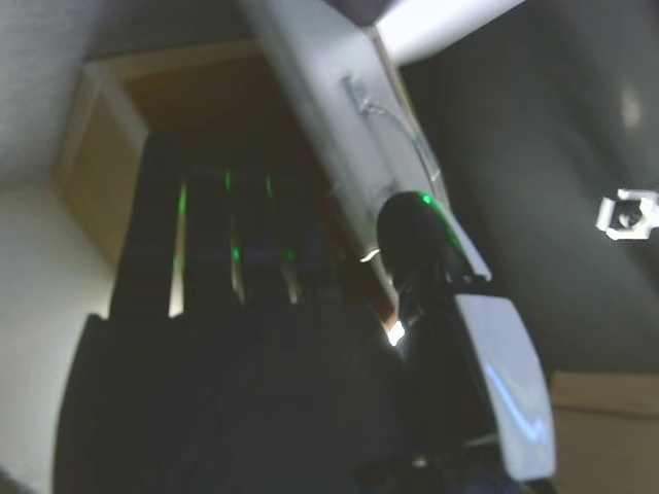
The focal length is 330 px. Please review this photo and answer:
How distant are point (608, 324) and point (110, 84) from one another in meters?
1.134

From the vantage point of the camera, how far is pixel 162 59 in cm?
18.1

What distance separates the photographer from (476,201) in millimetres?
875

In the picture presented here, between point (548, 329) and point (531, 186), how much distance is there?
44.0 cm

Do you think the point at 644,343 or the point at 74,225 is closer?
the point at 74,225

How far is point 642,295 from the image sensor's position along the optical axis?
2.554 ft

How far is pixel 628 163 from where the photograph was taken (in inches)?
26.33

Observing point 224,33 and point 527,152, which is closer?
point 224,33

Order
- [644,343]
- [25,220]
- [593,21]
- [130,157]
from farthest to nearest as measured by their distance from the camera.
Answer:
[644,343] > [593,21] > [25,220] > [130,157]

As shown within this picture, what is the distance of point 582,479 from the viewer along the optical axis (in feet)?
5.248

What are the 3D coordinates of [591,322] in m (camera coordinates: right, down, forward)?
(0.716, 0.157, 0.874)

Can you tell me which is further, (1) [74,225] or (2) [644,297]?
(2) [644,297]

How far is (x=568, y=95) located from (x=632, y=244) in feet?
1.249

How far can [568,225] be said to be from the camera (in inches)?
31.08

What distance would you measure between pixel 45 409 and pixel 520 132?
94.1 cm

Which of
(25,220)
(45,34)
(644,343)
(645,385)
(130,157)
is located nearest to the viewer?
(45,34)

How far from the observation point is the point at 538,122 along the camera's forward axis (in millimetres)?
718

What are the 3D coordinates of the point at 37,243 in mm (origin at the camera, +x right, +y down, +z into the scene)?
(-268, -21, 287)

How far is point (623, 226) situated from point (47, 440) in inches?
23.80

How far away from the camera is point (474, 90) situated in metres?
0.747

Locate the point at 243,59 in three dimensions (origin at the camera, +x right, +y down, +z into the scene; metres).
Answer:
(-0.058, -0.137, 0.214)

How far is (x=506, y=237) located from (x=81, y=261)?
91.9 cm

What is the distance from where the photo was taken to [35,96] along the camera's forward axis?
0.544 feet
